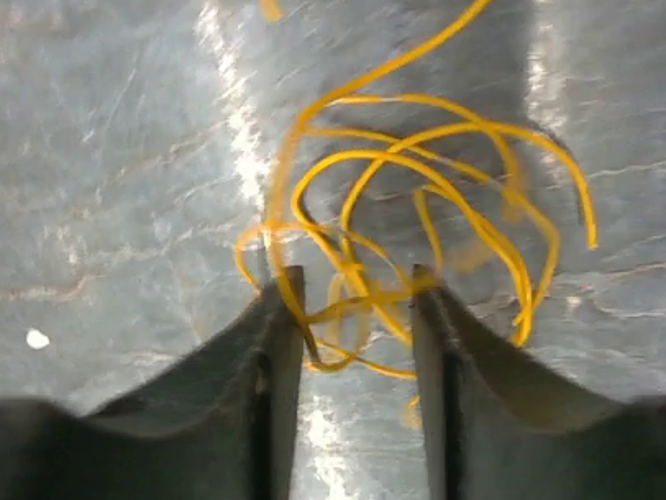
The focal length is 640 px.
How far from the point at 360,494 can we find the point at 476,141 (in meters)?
0.121

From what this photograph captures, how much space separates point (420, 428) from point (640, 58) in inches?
4.65

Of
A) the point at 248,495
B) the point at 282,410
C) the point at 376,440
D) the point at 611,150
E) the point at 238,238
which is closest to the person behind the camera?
the point at 248,495

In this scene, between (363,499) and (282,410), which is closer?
(282,410)

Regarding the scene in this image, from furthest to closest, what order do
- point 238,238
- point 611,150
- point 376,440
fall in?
1. point 376,440
2. point 238,238
3. point 611,150

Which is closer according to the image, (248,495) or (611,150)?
(248,495)

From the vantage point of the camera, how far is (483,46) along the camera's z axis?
0.139 meters

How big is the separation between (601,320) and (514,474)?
12.8cm

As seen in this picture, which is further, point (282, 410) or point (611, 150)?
point (611, 150)

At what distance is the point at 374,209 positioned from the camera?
0.162m

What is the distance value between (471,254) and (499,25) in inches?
2.25

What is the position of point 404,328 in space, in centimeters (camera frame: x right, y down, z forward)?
(2.0, 2.1, 17.6)

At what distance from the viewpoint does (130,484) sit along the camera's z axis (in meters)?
0.046

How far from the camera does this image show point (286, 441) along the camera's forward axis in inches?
4.23

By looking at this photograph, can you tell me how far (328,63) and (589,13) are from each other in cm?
5.9

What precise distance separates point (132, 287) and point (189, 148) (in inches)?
1.88

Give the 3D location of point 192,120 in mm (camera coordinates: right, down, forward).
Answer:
(-35, -32, 160)

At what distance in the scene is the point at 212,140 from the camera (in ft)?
0.529

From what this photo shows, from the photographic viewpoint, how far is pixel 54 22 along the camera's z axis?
0.154 m

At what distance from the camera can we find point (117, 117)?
6.41 inches

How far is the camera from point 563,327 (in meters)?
0.168

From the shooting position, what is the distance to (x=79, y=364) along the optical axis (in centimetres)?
20.3

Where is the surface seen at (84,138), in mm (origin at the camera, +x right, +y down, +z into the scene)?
(-64, -29, 167)
